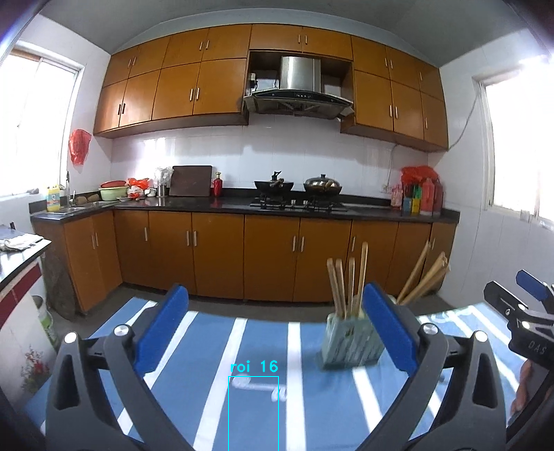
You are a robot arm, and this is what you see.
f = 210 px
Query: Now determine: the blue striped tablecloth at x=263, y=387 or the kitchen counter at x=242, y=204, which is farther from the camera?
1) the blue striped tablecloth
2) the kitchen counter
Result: 2
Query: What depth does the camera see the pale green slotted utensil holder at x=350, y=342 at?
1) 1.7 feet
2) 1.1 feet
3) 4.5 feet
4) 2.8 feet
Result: 2
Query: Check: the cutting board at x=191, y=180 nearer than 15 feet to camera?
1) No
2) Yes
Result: 2
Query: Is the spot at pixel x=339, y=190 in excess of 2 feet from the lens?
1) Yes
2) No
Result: 1
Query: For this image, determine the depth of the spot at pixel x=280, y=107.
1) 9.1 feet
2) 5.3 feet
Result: 2
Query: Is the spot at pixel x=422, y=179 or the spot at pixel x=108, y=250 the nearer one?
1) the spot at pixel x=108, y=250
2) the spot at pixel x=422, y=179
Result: 1
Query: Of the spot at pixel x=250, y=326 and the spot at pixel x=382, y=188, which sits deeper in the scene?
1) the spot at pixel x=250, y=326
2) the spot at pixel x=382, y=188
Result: 2
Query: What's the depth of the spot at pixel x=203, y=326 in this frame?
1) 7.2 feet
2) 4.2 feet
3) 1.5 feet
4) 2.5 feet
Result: 3
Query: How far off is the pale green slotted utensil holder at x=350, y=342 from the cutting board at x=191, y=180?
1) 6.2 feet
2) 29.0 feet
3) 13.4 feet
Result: 1
